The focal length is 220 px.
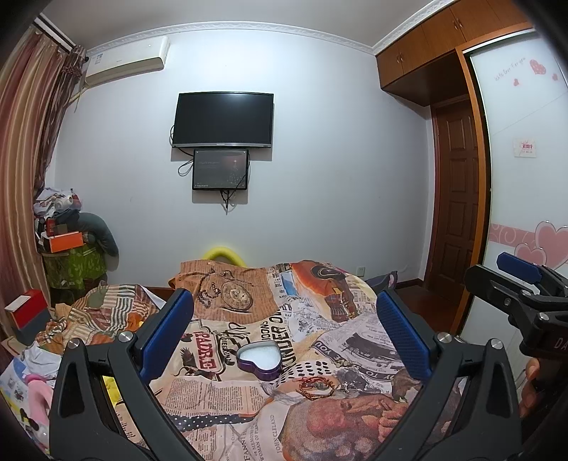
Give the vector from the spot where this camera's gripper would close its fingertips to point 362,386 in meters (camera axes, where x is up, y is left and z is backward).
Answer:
(-0.239, -0.136, -0.157)

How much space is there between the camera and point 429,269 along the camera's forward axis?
6.379 feet

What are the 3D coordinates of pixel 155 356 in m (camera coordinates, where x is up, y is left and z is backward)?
(-0.052, 0.053, -0.067)

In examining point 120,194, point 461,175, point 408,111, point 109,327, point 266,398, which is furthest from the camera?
point 408,111

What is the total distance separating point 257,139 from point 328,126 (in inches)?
24.30

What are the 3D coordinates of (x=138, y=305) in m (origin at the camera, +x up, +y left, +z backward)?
(-0.380, 0.727, -0.857)

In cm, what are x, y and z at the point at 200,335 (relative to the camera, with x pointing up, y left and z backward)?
(-27.1, 21.3, -47.7)

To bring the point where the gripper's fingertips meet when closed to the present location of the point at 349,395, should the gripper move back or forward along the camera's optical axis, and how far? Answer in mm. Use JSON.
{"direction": "forward", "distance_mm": 138}

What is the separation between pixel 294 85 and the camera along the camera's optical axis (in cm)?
151.5

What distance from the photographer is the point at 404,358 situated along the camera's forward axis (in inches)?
3.00

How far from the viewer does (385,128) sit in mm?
1749

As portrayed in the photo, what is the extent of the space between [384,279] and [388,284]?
5.7 centimetres

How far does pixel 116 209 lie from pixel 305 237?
5.114 ft

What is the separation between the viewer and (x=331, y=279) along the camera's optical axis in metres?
0.918

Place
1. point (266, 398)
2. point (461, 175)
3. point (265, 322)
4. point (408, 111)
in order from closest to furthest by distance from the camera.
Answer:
point (266, 398) < point (265, 322) < point (461, 175) < point (408, 111)

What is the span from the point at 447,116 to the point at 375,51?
1000mm

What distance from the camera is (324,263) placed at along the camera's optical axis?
1062mm

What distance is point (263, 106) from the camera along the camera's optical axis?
56.24 inches

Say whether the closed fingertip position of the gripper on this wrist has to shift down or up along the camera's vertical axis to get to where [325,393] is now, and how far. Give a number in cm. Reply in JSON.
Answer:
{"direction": "down", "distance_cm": 24.2}

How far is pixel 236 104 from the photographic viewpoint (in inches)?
54.44

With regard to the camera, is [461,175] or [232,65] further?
[461,175]

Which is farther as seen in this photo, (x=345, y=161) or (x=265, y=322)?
(x=345, y=161)

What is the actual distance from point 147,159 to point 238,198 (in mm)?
793

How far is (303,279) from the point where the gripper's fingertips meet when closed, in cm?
85.3

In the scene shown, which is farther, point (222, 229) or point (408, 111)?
point (408, 111)

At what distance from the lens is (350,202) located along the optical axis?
1.776 m

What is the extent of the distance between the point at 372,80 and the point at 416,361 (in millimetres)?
2327
